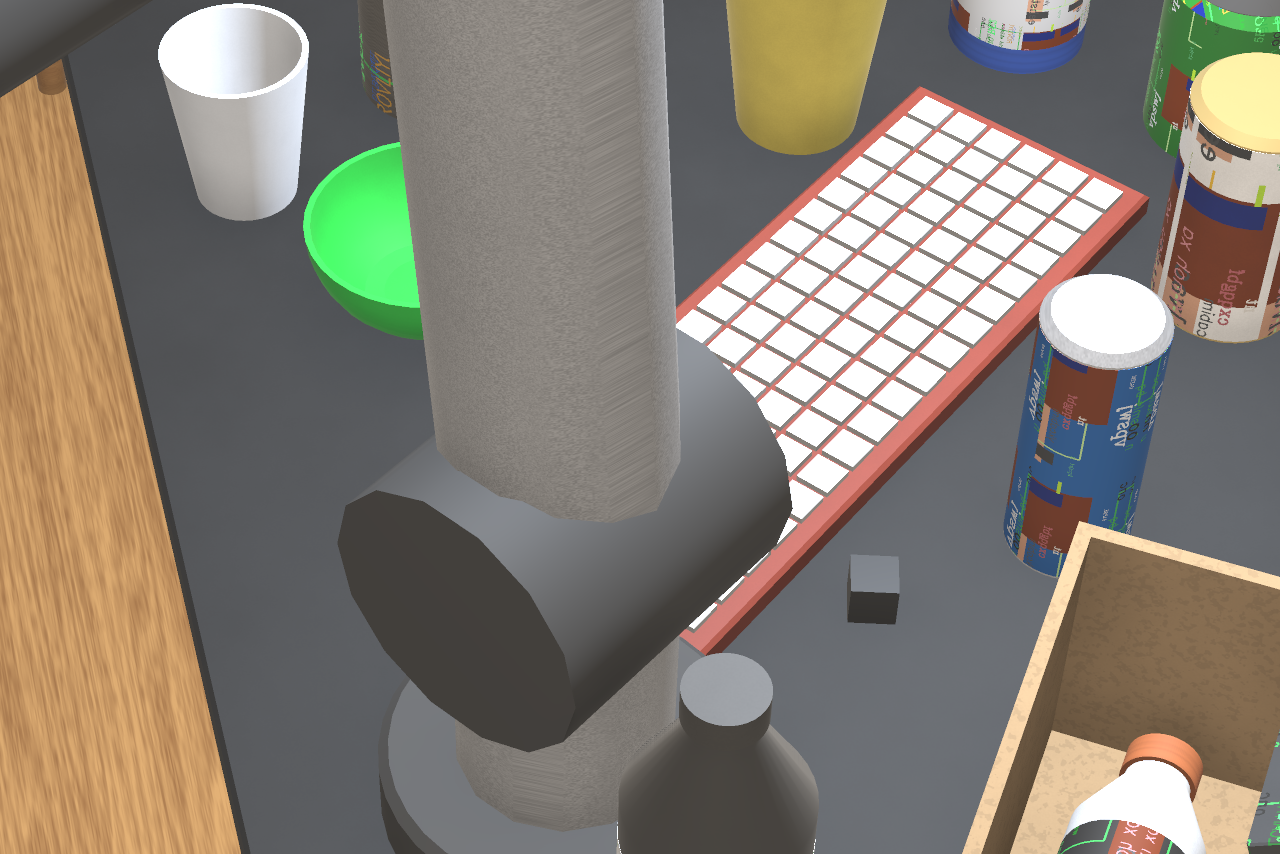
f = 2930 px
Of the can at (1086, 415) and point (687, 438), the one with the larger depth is the can at (1086, 415).
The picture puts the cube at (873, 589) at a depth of 1.20 metres.
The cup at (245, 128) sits 1.32 metres from the camera.
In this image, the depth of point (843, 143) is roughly 1.42 metres.
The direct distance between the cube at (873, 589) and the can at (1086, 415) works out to 0.12 metres.
